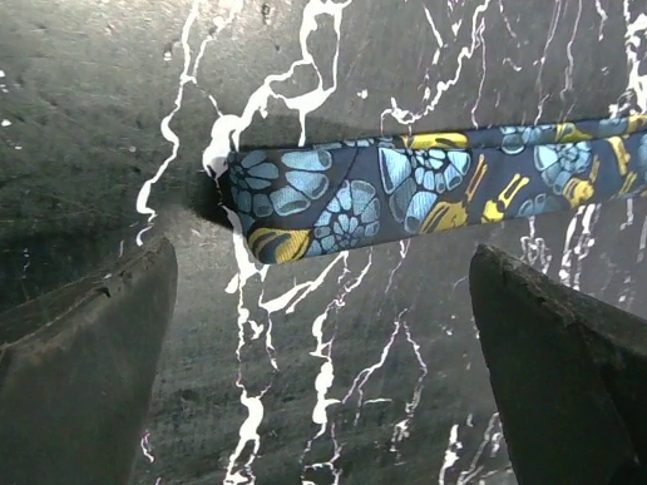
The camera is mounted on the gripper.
- Am I, at my fingertips, closer than 6 cm to the fabric at (330, 197)? Return a boolean.
- true
